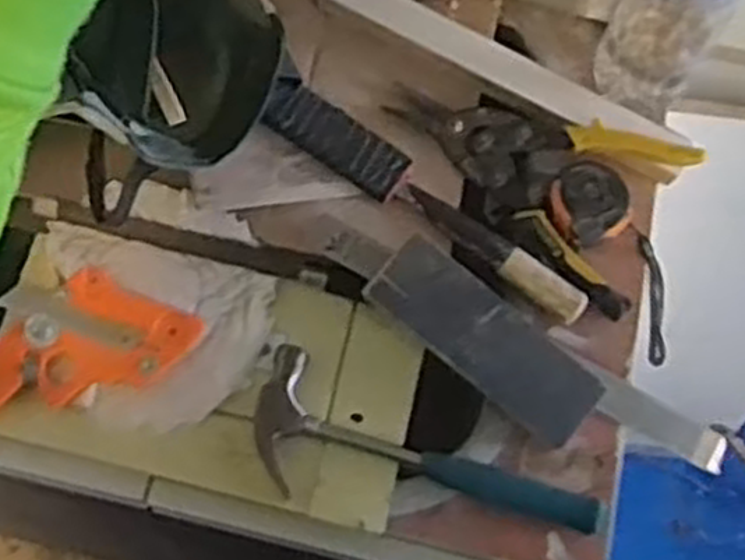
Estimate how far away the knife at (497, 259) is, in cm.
79.2
